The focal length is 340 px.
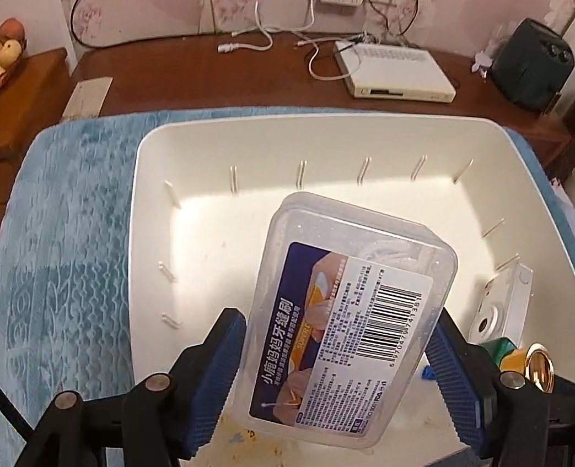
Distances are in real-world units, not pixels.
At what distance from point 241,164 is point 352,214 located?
19.3 centimetres

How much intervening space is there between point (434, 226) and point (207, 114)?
0.26 m

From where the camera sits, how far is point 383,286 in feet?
0.30

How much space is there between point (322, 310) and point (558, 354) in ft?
0.84

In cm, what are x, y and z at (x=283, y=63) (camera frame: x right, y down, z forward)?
(-2.3, -47.1, 86.3)

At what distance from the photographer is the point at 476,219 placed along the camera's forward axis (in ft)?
1.01

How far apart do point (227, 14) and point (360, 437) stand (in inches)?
42.98

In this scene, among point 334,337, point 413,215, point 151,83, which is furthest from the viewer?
point 151,83

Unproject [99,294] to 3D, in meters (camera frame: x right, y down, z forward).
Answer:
(-0.157, 0.050, 0.248)

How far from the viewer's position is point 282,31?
946 mm

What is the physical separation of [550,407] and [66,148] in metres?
0.42

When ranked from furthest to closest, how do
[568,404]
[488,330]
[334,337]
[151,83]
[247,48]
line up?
[247,48] → [151,83] → [488,330] → [334,337] → [568,404]

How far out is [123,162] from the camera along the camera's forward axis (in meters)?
0.31

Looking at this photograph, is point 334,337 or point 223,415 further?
point 223,415

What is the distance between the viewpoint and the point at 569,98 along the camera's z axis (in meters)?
1.03

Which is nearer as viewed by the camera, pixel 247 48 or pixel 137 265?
pixel 137 265

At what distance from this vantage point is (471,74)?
97.9cm

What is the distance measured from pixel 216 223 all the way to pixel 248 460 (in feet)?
0.62

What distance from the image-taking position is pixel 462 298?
0.889 ft

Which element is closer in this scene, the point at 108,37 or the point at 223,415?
the point at 223,415

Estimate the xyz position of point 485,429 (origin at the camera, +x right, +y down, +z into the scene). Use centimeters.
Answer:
(4.2, 4.5, 5.7)

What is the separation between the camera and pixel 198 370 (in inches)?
3.20

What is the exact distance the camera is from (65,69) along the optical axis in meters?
0.76
